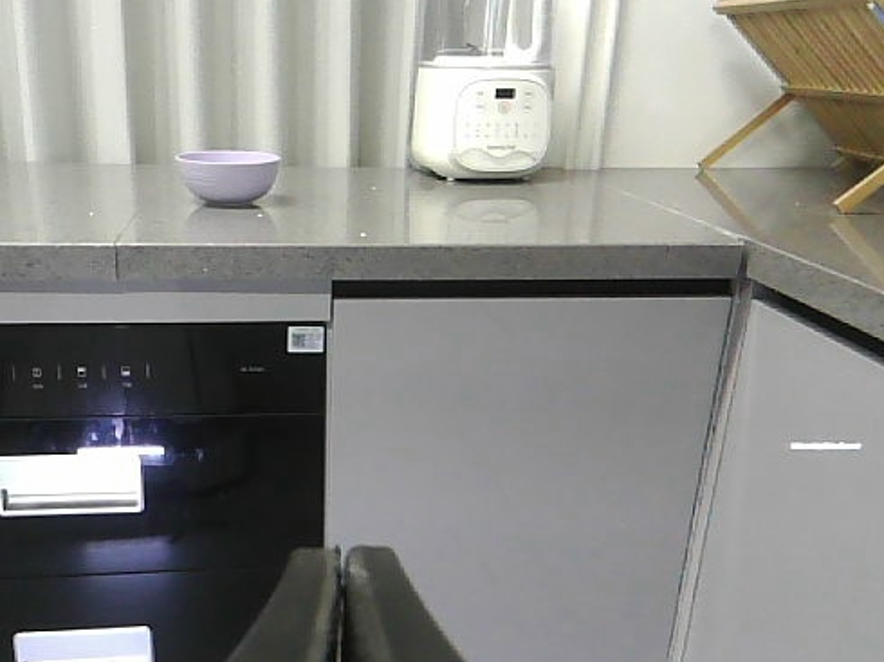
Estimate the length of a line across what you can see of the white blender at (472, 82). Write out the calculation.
True size: about 21.0 cm
Opposite edges: (415, 82), (552, 82)
Size in pixels = 552 - 415 = 137 px
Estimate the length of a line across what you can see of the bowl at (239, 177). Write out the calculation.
True size: about 11.4 cm
Opposite edges: (183, 177), (275, 177)
Size in pixels = 275 - 183 = 92 px
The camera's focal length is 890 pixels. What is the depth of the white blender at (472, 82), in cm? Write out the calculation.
Distance = focal length * true size / size in pixels = 890 * 21.0 / 137 = 136.4 cm
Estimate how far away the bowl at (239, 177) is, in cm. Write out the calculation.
Distance = focal length * true size / size in pixels = 890 * 11.4 / 92 = 110.3 cm
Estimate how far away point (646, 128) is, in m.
1.573
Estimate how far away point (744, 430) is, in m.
1.028
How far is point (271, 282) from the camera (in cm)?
96.6
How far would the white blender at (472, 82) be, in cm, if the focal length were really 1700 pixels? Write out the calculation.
Distance = focal length * true size / size in pixels = 1700 * 21.0 / 137 = 260.6 cm
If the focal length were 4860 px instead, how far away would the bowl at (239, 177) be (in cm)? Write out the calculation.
Distance = focal length * true size / size in pixels = 4860 * 11.4 / 92 = 602.2 cm
